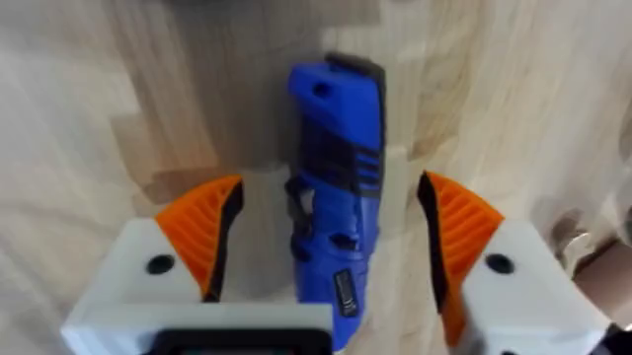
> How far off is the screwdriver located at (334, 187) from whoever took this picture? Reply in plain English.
I'd say 0.196 m.
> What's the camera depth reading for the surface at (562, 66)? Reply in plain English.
Estimated at 0.210 m.
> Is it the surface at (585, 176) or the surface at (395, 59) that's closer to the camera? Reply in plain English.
The surface at (395, 59) is closer.
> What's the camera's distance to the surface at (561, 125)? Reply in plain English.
I'd say 0.238 m.
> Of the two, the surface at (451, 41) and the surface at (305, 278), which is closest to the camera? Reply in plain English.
Looks like the surface at (451, 41).
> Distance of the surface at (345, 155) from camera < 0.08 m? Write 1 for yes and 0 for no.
0
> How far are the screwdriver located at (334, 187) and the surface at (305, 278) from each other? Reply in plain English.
roughly 0.064 m
